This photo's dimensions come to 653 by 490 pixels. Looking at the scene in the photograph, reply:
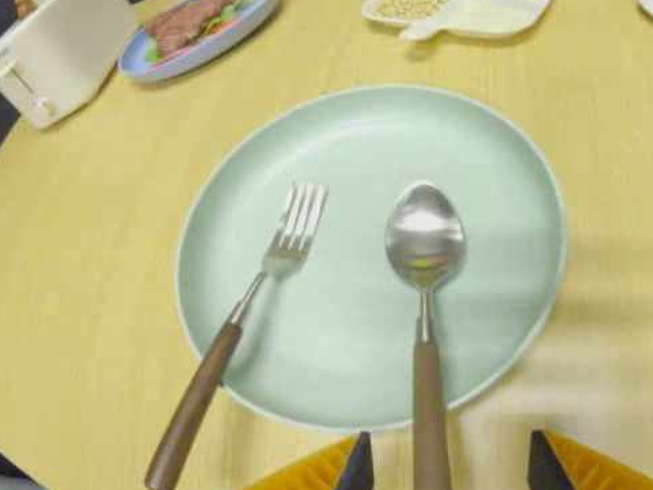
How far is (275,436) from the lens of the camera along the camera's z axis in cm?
20.0

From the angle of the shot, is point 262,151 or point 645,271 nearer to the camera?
point 645,271

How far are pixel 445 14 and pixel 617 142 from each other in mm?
196

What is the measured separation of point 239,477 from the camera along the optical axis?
0.635 ft

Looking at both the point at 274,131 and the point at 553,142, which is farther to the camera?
the point at 274,131

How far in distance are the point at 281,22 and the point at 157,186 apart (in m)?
0.243

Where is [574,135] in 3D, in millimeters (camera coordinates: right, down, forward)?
(147, -79, 227)

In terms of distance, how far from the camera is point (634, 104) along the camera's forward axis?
8.82 inches

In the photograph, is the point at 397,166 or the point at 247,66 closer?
the point at 397,166

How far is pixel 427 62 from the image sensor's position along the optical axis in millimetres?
301

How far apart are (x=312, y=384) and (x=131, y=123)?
352mm

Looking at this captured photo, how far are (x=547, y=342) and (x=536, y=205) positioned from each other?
0.251 feet

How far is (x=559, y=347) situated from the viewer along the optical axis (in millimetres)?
173

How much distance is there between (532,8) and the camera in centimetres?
28.8

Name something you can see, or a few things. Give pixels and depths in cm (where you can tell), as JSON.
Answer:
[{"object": "pale green plate", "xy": [475, 158], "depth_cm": 22.6}, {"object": "fork", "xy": [235, 340], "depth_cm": 19.8}, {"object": "white toaster", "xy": [57, 43]}, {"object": "spoon", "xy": [427, 347], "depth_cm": 17.5}]

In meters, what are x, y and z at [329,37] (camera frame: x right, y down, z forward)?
(-0.011, -0.217, 0.361)

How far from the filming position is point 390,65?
12.25 inches

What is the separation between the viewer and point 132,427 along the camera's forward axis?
0.229m
